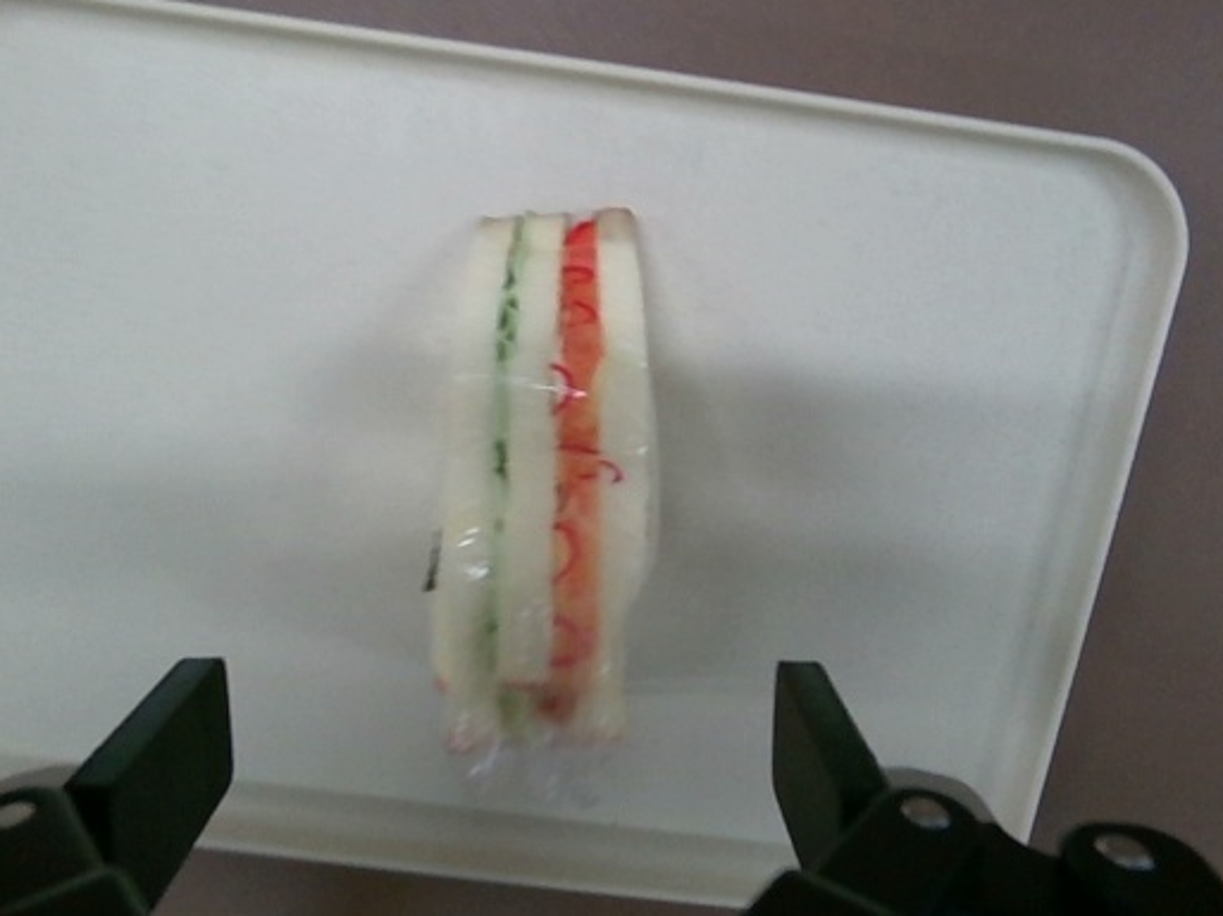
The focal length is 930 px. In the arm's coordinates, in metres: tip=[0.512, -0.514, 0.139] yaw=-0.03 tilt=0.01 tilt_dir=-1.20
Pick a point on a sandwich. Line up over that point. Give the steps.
Sandwich: at (542, 485)
Spot straight below the gripper: (523, 572)
Error right in the image ≈ 0.005 m
Error up in the image ≈ 0.016 m
Image right, in the arm's axes = (cos(yaw), sin(yaw)) = (cos(-0.03), sin(-0.03)) = (1.000, -0.030)
Image up, in the arm's axes = (-sin(yaw), cos(yaw)) = (0.030, 1.000)
Move = error right · image right + error up · image up = 0.005 · (1.000, -0.030) + 0.016 · (0.030, 1.000) = (0.005, 0.016) m
New position = tip + move = (0.512, -0.514) + (0.005, 0.016) = (0.517, -0.498) m
Distance to move = √(0.005² + 0.016²) = 0.017 m
Lined up before moving (within 0.02 m)? 0.017 < 0.02, so yes
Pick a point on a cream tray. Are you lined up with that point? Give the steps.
Cream tray: at (168, 318)
Spot straight below the gripper: (523, 572)
Error right in the image ≈ -0.112 m
Error up in the image ≈ 0.051 m
Image right, in the arm's axes = (cos(yaw), sin(yaw)) = (cos(-0.03), sin(-0.03)) = (1.000, -0.030)
Image up, in the arm's axes = (-sin(yaw), cos(yaw)) = (0.030, 1.000)
Move = error right · image right + error up · image up = -0.112 · (1.000, -0.030) + 0.051 · (0.030, 1.000) = (-0.110, 0.054) m
New position = tip + move = (0.512, -0.514) + (-0.110, 0.054) = (0.402, -0.460) m
Distance to move = √((-0.110)² + 0.054²) = 0.123 m
Lined up (within 0.02 m)? 0.123 ≥ 0.02, so no
